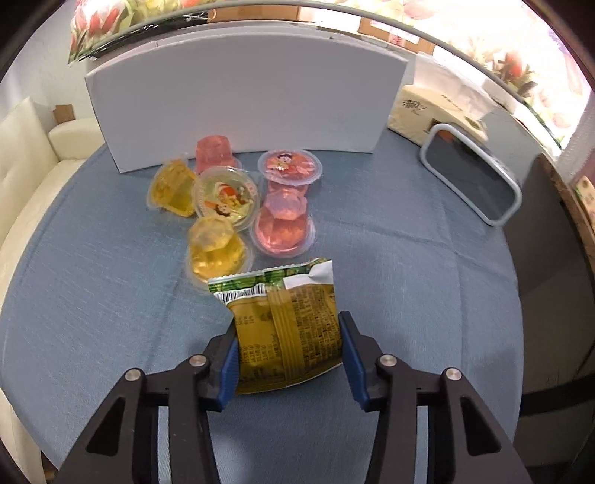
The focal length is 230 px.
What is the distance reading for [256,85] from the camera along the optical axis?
0.154m

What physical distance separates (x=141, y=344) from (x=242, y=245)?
9.2 cm

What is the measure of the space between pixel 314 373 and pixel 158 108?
0.772ft

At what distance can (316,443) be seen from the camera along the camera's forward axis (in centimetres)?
9.6

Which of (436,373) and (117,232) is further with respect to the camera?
(117,232)

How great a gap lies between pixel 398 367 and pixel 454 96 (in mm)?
344

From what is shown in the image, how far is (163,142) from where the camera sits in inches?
7.05

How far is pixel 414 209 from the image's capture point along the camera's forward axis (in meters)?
0.193

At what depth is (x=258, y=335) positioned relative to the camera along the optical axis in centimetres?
9.6

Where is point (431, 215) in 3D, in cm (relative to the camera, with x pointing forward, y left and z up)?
(19.3, -13.5, 4.1)

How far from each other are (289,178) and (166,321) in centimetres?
12.0

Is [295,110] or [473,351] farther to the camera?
[295,110]

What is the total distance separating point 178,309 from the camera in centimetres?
12.6

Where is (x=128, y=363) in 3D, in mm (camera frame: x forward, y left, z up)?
(103, 102, -65)

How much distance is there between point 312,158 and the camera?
0.155 meters

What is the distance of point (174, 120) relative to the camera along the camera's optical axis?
0.162 m

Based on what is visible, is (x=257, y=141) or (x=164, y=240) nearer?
(x=164, y=240)
